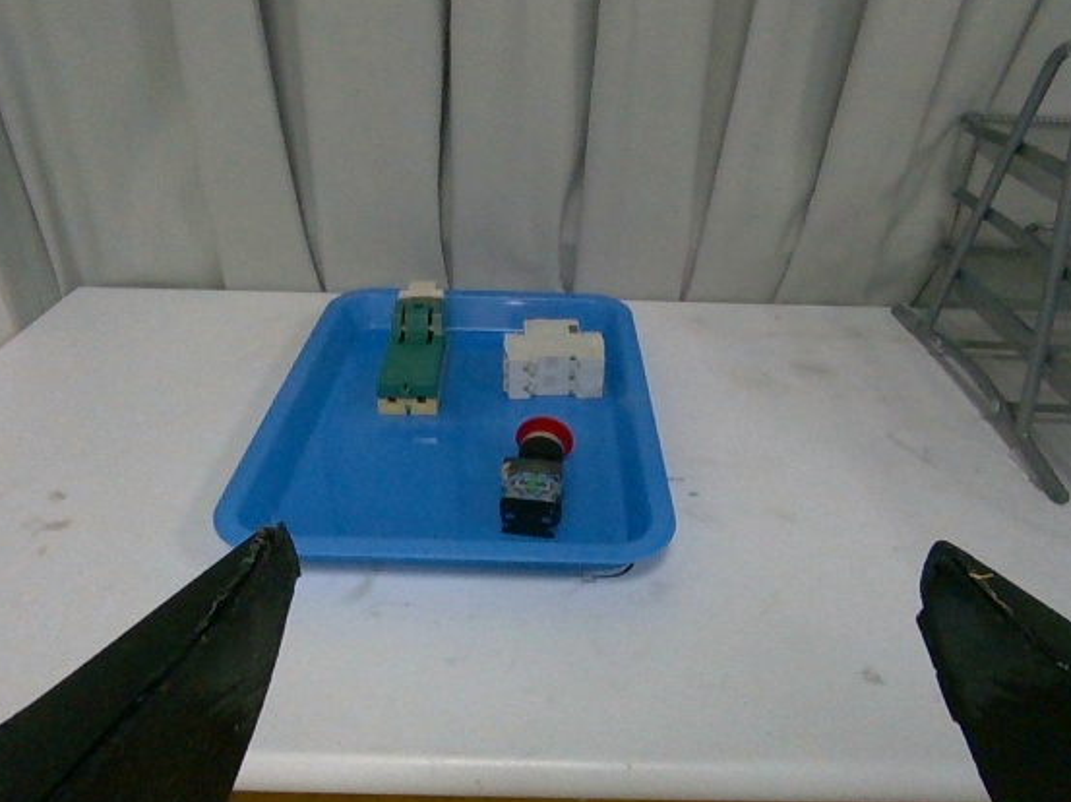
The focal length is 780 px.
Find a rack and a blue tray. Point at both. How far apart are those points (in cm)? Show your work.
Rack: pixel (1058, 157), depth ≈ 52.7 cm
Blue tray: pixel (368, 487), depth ≈ 50.1 cm
Gap in the image plane ≈ 51.8 cm
Depth gap = 52.7 - 50.1 = 2.6 cm
Total distance = √(gap in the image plane² + depth gap²) = √(51.8² + 2.6²) = 51.9 cm
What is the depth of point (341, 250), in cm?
70.3
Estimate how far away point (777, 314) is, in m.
0.731
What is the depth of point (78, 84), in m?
0.624
